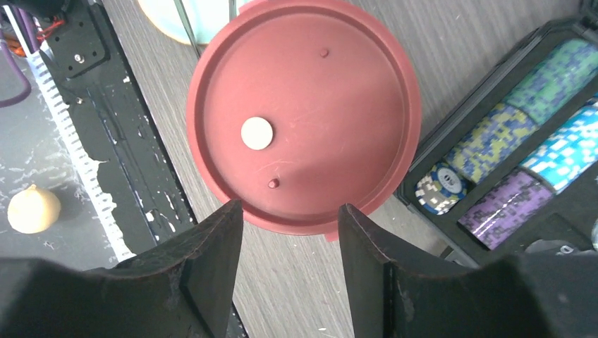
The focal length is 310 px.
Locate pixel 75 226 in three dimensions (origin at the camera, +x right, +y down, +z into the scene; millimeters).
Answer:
(-306, 75, 419)

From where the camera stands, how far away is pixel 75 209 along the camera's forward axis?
41.6cm

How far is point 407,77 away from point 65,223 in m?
0.475

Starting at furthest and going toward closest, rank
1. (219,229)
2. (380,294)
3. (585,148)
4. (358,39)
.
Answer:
(585,148) → (358,39) → (219,229) → (380,294)

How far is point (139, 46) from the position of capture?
37.8 cm

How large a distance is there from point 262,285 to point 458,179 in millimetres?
257

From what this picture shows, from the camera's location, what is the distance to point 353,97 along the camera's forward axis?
0.615ft

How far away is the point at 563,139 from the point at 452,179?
0.297ft

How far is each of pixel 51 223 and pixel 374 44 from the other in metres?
0.456

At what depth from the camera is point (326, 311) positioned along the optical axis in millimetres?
373

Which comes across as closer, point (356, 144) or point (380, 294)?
point (380, 294)

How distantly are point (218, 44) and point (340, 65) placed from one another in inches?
3.03

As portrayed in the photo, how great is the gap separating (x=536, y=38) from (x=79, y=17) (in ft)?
1.637

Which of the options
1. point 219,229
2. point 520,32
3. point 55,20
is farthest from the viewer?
point 55,20

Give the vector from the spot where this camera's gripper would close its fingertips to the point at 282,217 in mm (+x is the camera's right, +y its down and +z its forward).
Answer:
(-5, 12, 53)

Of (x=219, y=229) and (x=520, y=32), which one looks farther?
(x=520, y=32)

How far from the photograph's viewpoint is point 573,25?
253mm

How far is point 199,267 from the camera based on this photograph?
0.265 ft

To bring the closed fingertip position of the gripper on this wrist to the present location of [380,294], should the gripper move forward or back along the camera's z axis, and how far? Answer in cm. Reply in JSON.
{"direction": "back", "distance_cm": 7.5}

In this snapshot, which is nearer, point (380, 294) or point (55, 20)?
point (380, 294)

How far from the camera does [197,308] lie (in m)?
0.079

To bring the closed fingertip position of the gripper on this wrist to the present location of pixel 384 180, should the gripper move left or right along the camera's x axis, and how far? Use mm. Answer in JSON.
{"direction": "right", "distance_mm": 57}

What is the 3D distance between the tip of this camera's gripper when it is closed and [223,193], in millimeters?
66

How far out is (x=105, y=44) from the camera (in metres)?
0.383

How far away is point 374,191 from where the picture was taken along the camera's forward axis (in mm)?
188

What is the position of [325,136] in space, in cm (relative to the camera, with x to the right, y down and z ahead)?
(1.9, -2.3, 19.3)

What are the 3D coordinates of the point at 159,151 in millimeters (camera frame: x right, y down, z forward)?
(-173, -27, 388)
